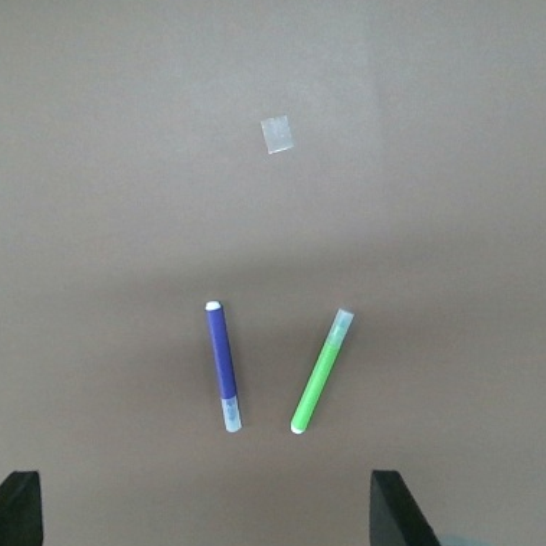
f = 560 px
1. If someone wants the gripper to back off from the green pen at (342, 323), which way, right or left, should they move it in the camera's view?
left
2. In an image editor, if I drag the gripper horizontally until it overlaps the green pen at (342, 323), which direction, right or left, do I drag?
right
